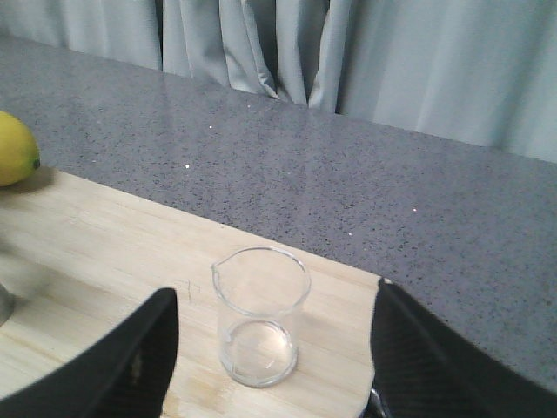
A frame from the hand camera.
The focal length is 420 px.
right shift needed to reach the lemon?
No
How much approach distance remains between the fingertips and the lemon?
0.221m
